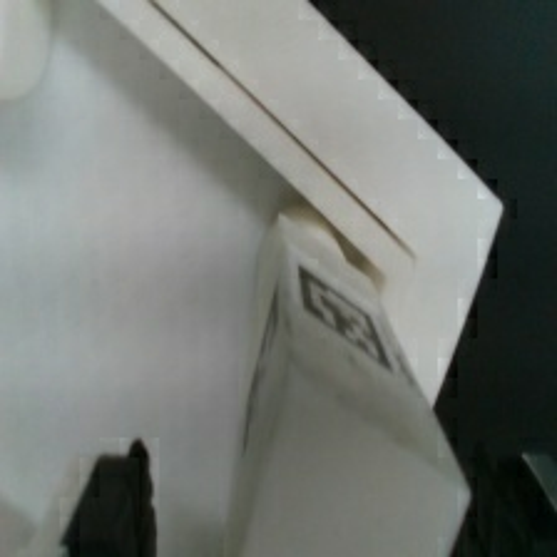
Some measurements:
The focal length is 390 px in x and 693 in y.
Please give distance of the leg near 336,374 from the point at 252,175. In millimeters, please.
89 mm
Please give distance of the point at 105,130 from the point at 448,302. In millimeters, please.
119 mm
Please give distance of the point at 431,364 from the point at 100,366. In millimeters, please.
119 mm
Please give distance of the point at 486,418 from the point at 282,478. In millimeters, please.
129 mm
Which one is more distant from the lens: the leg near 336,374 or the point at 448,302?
the point at 448,302
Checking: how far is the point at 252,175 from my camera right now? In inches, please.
5.5 in
